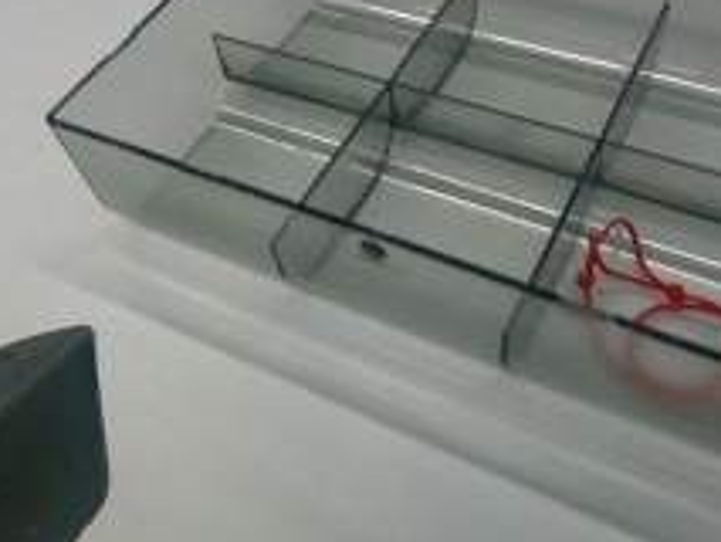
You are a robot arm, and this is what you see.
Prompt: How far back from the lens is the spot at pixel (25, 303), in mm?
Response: 206mm

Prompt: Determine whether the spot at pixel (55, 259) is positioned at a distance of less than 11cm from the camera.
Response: No

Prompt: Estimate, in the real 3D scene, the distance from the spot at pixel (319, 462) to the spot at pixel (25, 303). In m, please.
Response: 0.099m

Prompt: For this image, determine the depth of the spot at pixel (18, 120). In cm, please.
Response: 25.5cm

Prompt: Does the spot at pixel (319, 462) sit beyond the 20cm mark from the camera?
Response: No

